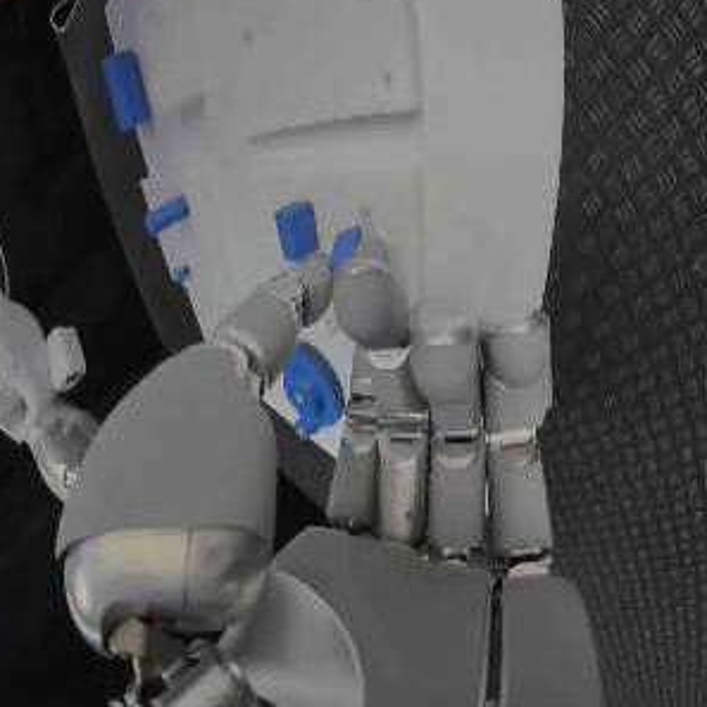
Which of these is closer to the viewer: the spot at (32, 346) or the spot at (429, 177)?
the spot at (429, 177)

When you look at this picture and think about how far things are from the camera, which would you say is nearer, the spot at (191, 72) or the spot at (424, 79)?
the spot at (424, 79)

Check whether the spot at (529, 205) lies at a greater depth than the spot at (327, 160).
no

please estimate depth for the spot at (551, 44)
7.1 cm

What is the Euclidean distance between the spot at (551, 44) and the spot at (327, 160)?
9.6 cm

